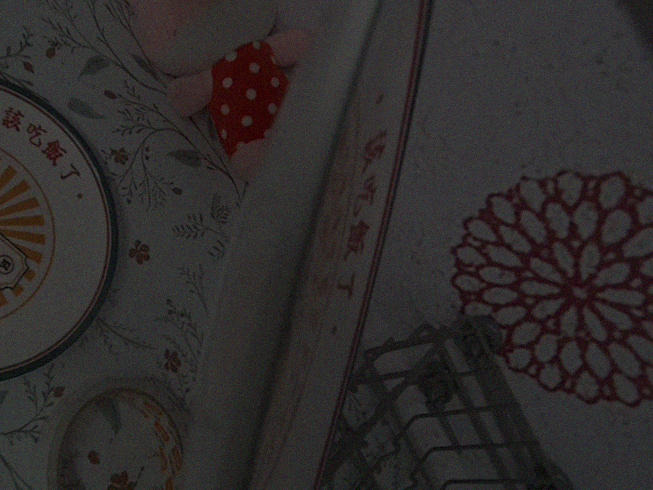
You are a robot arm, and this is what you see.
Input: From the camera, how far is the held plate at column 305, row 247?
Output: 3.0 inches.
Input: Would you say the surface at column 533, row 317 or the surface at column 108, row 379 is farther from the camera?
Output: The surface at column 533, row 317.
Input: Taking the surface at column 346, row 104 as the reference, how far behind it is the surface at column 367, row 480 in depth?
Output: 15.3 inches.
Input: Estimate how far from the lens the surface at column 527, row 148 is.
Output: 16.9 inches.
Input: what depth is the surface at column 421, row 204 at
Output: 19.0 inches.
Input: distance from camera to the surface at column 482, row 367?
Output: 19.1 inches.
